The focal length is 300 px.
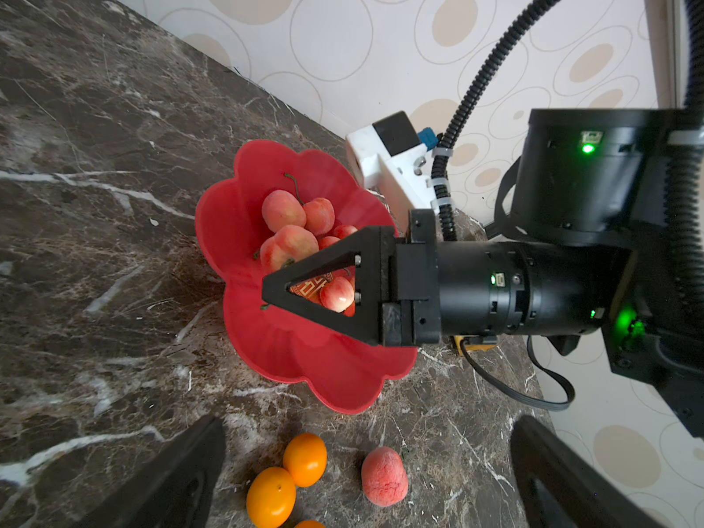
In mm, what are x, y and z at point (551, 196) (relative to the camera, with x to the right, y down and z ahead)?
(100, -32, 143)

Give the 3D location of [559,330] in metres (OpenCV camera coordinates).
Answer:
(0.119, 0.036, 0.164)

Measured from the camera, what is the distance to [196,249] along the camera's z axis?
258 millimetres

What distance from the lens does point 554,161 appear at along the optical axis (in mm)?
137

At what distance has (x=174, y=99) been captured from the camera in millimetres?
300

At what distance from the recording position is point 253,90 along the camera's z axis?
0.381 m

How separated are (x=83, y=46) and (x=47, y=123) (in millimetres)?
86

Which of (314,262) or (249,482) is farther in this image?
(249,482)

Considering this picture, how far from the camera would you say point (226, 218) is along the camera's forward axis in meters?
0.247

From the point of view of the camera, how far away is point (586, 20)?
1.287 ft

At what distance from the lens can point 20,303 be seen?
17.9 cm

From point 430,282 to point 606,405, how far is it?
0.746 metres

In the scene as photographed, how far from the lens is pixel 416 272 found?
5.70 inches

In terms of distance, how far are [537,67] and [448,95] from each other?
0.139 meters

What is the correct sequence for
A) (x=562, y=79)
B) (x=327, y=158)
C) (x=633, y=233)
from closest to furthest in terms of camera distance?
1. (x=633, y=233)
2. (x=327, y=158)
3. (x=562, y=79)

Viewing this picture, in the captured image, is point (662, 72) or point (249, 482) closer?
point (249, 482)

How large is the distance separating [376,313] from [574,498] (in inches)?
4.33

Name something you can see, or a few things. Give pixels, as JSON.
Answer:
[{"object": "red bowl", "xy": [313, 365]}]
